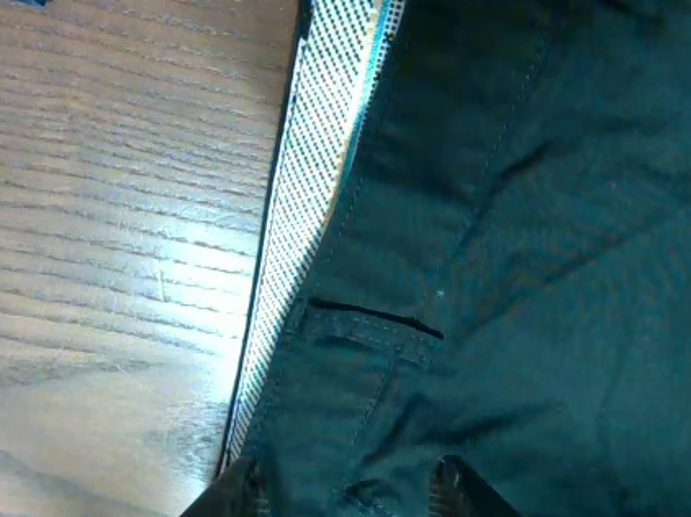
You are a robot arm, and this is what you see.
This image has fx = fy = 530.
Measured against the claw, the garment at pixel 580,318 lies right.
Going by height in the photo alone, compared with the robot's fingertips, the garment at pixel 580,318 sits higher.
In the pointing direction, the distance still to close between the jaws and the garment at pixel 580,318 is 0.087 m.
